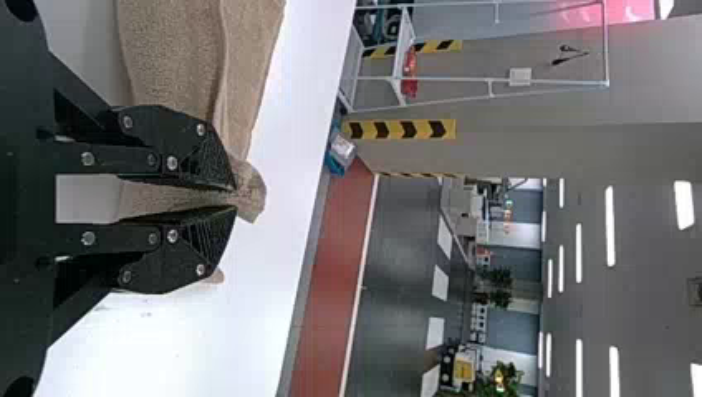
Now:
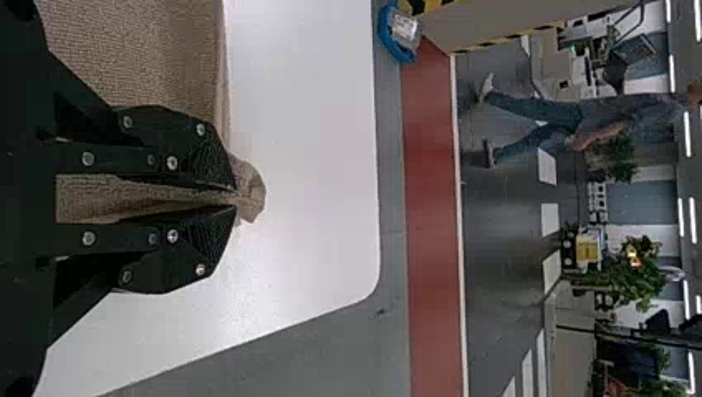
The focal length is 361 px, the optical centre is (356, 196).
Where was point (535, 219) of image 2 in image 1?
[422, 331]
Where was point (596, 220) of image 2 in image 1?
[475, 340]
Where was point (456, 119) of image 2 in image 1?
[369, 228]
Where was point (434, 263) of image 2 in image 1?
[321, 364]
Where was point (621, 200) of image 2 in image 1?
[497, 325]
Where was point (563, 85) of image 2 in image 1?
[464, 215]
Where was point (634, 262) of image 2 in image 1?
[500, 387]
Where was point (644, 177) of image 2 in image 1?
[516, 308]
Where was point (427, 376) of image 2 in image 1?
out of view
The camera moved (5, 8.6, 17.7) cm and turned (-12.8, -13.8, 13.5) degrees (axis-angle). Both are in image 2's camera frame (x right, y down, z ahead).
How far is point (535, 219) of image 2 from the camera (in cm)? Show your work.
Match in image 1: (422, 331)
Lens distortion: small
Corrected for the turn = (422, 331) rotated by (12.8, 13.8, -13.5) degrees = (533, 223)
Shift in y = 223 - 219 = 4 px, too small to triangulate
Depth ≈ 546.3 cm
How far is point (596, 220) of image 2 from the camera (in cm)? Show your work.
Match in image 1: (475, 340)
Lens distortion: small
Corrected for the turn = (475, 340) rotated by (12.8, 13.8, -13.5) degrees = (596, 221)
Shift in y = 221 - 220 = 1 px, too small to triangulate
Depth ≈ 1288.3 cm
